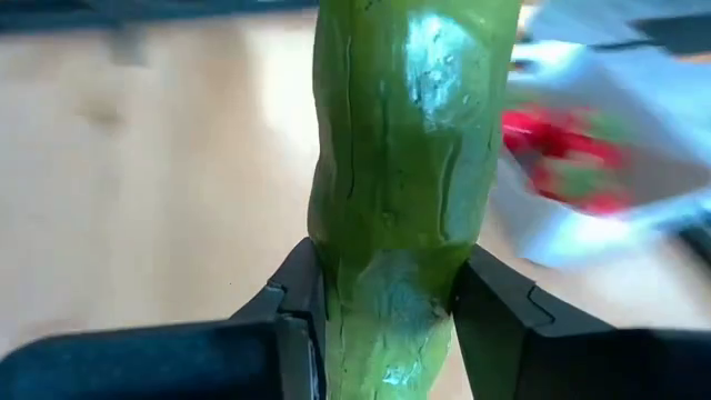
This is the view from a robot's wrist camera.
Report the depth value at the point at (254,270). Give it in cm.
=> The depth is 27.3 cm.
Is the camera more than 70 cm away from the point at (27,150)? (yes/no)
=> no
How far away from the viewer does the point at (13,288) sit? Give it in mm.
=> About 261 mm.
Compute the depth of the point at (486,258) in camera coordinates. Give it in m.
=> Depth: 0.091 m.
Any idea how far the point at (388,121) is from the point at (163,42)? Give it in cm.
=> Roughly 50.9 cm in a straight line.
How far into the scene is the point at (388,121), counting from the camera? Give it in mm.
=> It's 69 mm away.
